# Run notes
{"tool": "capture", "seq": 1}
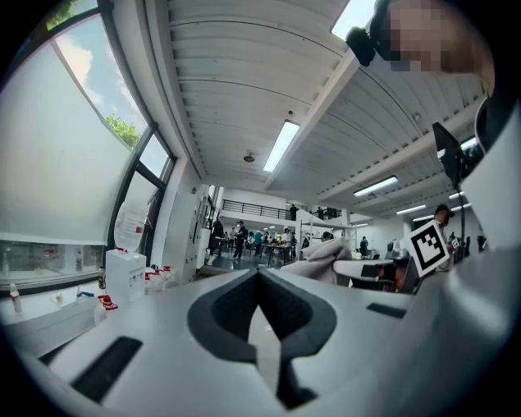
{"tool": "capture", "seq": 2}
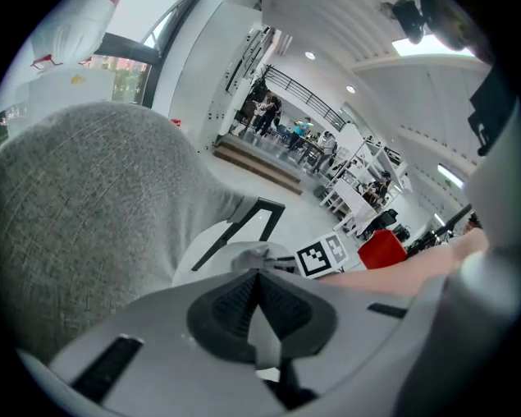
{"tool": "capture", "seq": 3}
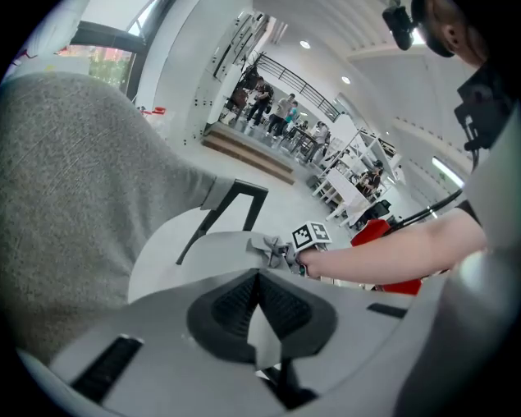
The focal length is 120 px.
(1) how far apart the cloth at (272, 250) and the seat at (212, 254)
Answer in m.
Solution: 0.21 m
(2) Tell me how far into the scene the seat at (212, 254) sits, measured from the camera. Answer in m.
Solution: 0.34 m
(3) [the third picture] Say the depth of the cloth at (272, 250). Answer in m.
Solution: 0.42 m
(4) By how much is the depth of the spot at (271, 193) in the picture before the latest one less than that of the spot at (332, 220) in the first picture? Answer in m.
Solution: 2.19 m
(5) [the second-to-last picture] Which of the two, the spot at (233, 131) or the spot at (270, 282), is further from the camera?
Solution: the spot at (233, 131)
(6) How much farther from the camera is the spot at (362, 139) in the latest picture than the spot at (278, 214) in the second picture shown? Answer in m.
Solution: 1.84 m
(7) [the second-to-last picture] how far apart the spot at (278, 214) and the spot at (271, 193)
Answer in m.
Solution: 1.51 m
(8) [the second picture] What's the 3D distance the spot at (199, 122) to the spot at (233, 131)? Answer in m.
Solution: 1.46 m
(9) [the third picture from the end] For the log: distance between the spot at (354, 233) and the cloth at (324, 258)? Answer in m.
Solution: 4.61 m
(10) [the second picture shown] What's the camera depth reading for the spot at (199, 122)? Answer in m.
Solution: 1.02 m
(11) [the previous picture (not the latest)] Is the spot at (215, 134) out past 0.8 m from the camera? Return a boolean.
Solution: true
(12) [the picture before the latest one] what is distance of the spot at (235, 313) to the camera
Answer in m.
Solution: 0.07 m
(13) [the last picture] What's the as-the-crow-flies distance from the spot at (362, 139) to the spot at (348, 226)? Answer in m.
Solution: 2.16 m
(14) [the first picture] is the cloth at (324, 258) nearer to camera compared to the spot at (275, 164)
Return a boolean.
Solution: true
